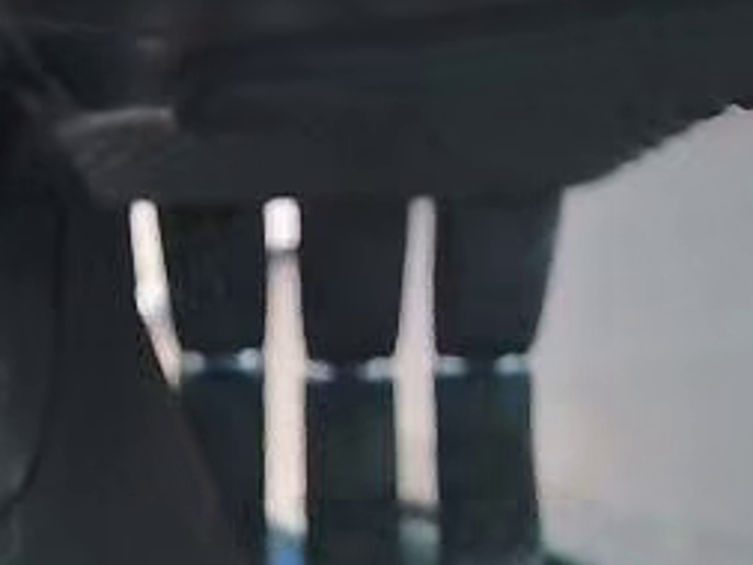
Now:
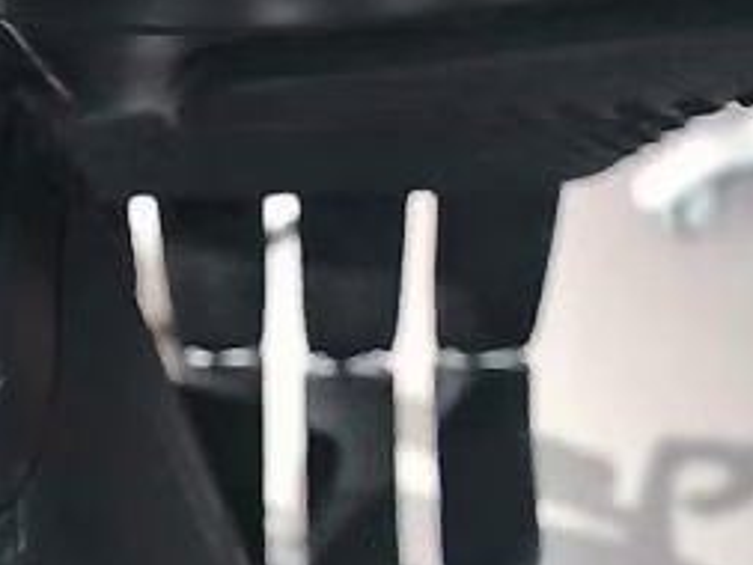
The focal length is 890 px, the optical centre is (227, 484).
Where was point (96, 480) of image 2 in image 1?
on the gripper
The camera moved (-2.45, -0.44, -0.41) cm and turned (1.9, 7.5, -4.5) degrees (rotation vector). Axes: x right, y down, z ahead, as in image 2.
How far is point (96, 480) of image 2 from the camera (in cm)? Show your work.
In image 1: it moves with the camera, so can't triangulate
Estimated depth: about 6.5 cm
